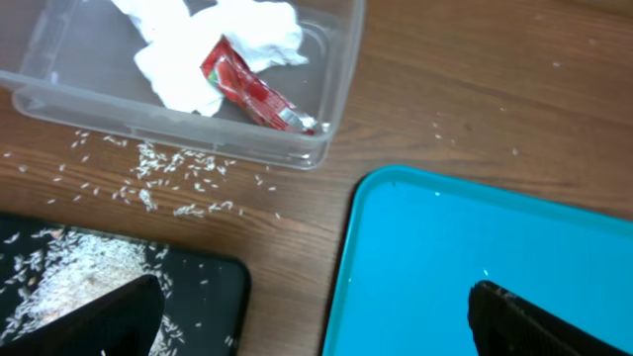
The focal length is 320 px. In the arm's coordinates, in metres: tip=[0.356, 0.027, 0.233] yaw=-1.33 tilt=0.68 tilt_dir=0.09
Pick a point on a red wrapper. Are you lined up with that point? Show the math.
Red wrapper: pixel (269, 108)
Going straight down, the gripper lands at: (288, 261)
Offset right in the image ≈ -0.024 m
Offset up in the image ≈ 0.148 m
Image right, in the arm's axes = (cos(yaw), sin(yaw)) = (cos(-1.33), sin(-1.33)) = (0.238, -0.971)
Image up, in the arm's axes = (-sin(yaw), cos(yaw)) = (0.971, 0.238)
Move = offset right · image right + offset up · image up = -0.024 · (0.238, -0.971) + 0.148 · (0.971, 0.238) = (0.138, 0.059) m
Target = tip + move = (0.356, 0.027) + (0.138, 0.059) = (0.494, 0.086) m
Distance to move = √(0.138² + 0.059²) = 0.150 m
Lined up (within 0.02 m)? 0.150 ≥ 0.02, so no
